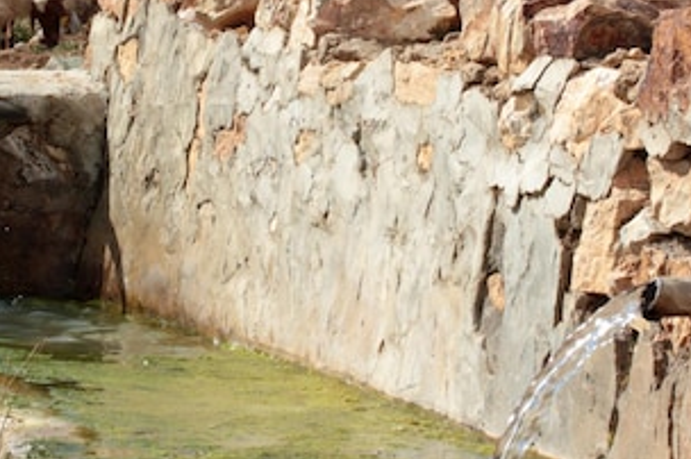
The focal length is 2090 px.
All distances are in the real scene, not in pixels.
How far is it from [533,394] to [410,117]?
6.53 ft

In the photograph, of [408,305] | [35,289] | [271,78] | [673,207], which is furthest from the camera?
[35,289]

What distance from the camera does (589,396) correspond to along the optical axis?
6.70 m

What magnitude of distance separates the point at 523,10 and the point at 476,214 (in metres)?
0.75

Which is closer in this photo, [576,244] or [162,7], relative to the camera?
[576,244]

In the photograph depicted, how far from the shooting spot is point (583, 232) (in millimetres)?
6774

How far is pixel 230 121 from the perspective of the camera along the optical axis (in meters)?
9.84

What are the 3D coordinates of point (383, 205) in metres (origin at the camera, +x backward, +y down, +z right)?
(-8.23, -0.09, 0.15)

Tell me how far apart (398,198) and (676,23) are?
6.25ft

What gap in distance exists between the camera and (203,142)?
10096mm

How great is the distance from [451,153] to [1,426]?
2026mm

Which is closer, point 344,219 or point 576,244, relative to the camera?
point 576,244

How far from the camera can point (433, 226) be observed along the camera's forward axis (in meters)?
7.79

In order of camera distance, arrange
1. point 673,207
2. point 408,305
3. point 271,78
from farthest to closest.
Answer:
point 271,78 → point 408,305 → point 673,207

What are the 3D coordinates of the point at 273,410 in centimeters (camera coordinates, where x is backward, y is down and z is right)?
(-771, 66, -26)

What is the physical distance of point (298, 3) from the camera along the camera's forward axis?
9.32m

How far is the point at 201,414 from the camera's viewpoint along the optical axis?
7603mm

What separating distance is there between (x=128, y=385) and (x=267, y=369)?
2.51ft

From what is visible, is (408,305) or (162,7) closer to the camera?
(408,305)

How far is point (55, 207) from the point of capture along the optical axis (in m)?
11.1

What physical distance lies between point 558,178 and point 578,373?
0.67 m

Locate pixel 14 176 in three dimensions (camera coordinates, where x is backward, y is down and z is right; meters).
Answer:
(-10.92, -0.28, -1.73)

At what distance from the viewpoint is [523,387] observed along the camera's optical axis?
700 centimetres
